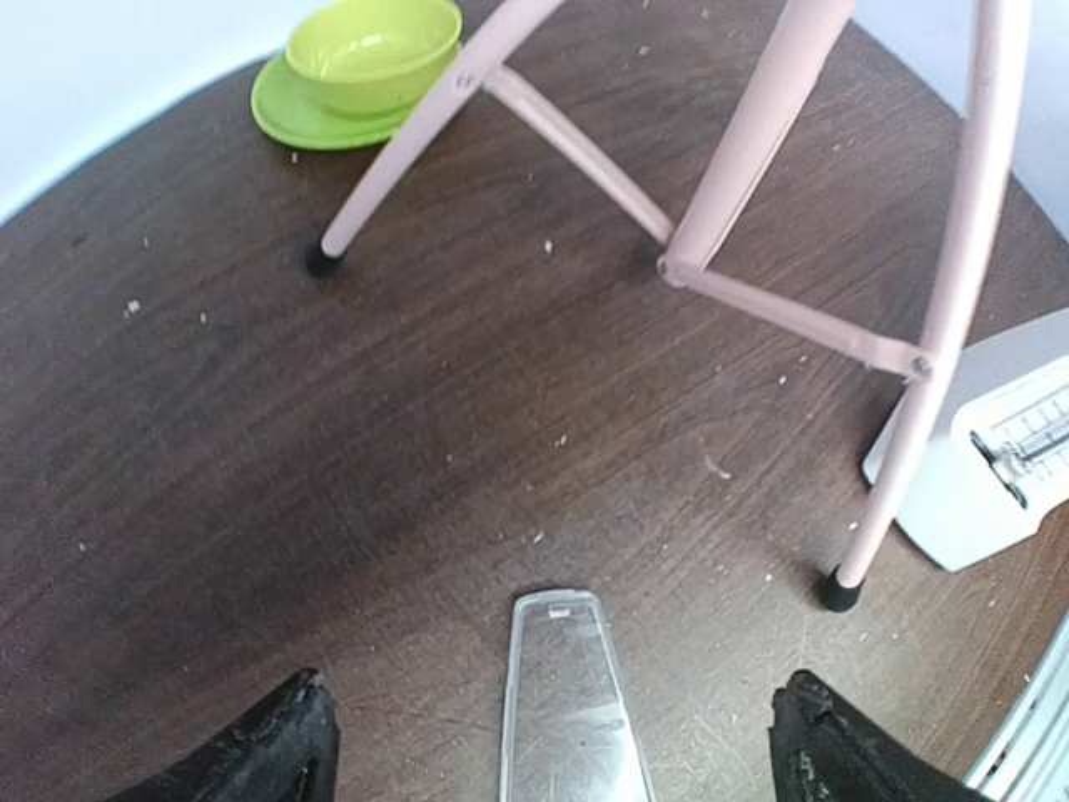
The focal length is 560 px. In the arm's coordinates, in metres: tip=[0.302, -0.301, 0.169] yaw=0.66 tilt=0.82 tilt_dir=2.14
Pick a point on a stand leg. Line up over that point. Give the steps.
Stand leg: at (977, 238)
Going straight down, the gripper lands at: (520, 665)
Offset right in the image ≈ 0.113 m
Offset up in the image ≈ 0.105 m
Image right, in the arm's axes = (cos(yaw), sin(yaw)) = (cos(0.66), sin(0.66)) = (0.790, 0.613)
Image up, in the arm's axes = (-sin(yaw), cos(yaw)) = (-0.613, 0.790)
Move = offset right × image right + offset up × image up = 0.113 × (0.790, 0.613) + 0.105 × (-0.613, 0.790) = (0.025, 0.152) m
Goal = tip + move = (0.302, -0.301) + (0.025, 0.152) = (0.327, -0.149) m
Length of the move = √(0.025² + 0.152²) = 0.154 m
Lined up before the move (within 0.02 m)? 0.154 ≥ 0.02, so no
